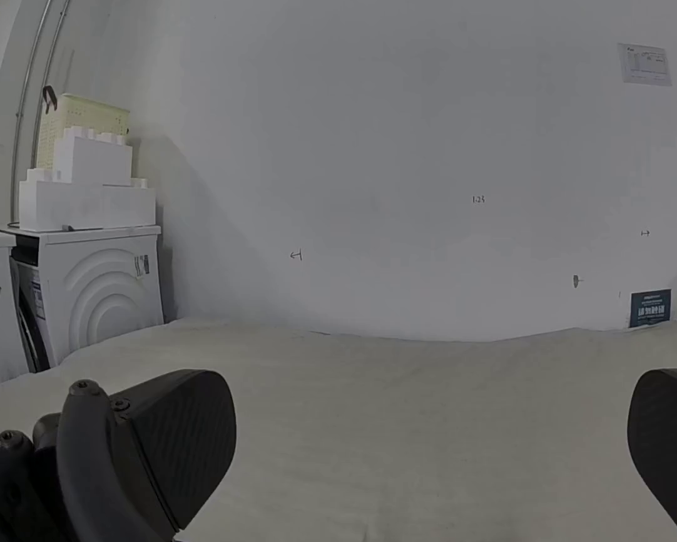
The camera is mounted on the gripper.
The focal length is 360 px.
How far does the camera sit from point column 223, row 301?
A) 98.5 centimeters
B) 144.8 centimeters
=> B
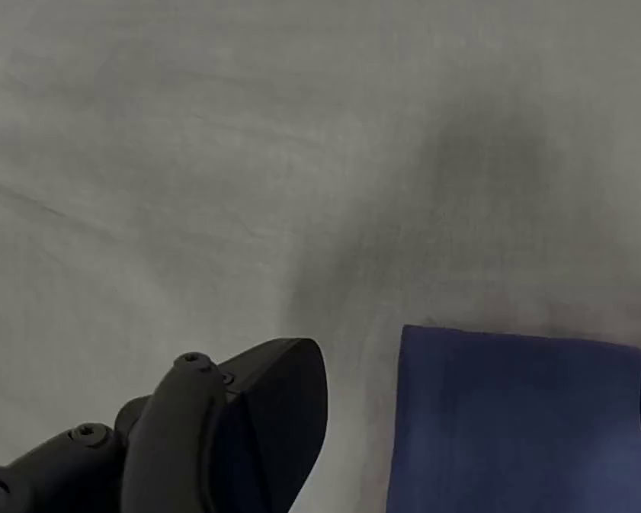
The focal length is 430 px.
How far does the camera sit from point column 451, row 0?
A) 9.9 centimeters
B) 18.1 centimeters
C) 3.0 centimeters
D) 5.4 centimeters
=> B
